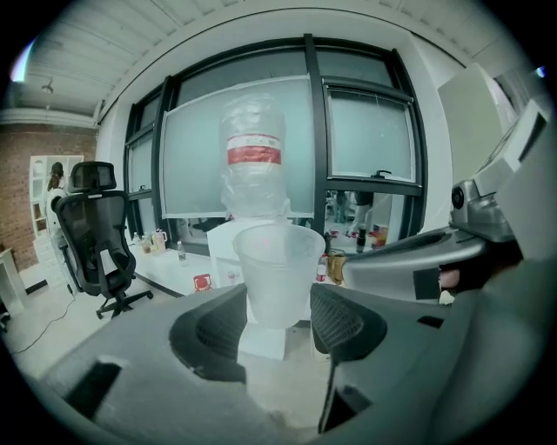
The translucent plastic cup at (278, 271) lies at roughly 7 cm from the camera.
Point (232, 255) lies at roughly 45 cm from the camera.
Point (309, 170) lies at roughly 91 cm from the camera.
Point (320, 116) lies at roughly 76 cm from the camera.
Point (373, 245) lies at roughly 126 cm from the camera.
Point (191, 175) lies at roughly 109 cm from the camera.
